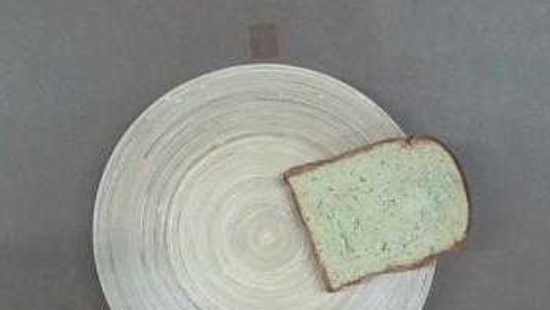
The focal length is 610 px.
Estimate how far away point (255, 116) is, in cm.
53.5
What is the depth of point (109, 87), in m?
0.56
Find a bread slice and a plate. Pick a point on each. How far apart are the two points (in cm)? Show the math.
Bread slice: pixel (383, 206), depth: about 51.7 cm
Plate: pixel (207, 271), depth: about 56.6 cm
Difference across the image: about 16.4 cm
Depth difference = 56.6 - 51.7 = 4.9 cm
Straight-line distance = sqrt(difference across the image^2 + depth difference^2) = sqrt(16.4^2 + 4.9^2) = 17.1 cm
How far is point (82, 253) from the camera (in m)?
0.58
